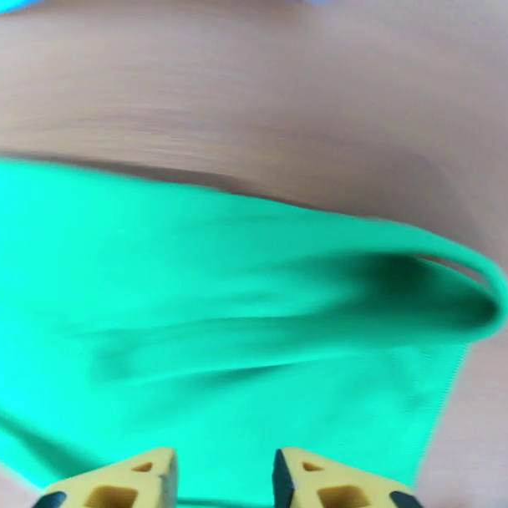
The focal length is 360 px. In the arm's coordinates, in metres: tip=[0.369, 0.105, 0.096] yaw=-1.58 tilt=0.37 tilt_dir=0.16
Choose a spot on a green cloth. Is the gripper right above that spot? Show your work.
Green cloth: pixel (160, 317)
Where the gripper would land: (251, 363)
Gap right in the image ≈ -0.044 m
Gap up in the image ≈ 0.022 m
Image right, in the arm's axes = (cos(yaw), sin(yaw)) = (cos(-1.58), sin(-1.58)) = (-0.009, -1.000)
Image up, in the arm's axes = (-sin(yaw), cos(yaw)) = (1.000, -0.009)
Move = gap right × image right + gap up × image up = -0.044 × (-0.009, -1.000) + 0.022 × (1.000, -0.009) = (0.022, 0.044) m
New position = tip + move = (0.369, 0.105) + (0.022, 0.044) = (0.391, 0.149) m
Length of the move = √(0.022² + 0.044²) = 0.049 m
Lined up (within 0.02 m)? 0.049 ≥ 0.02, so no
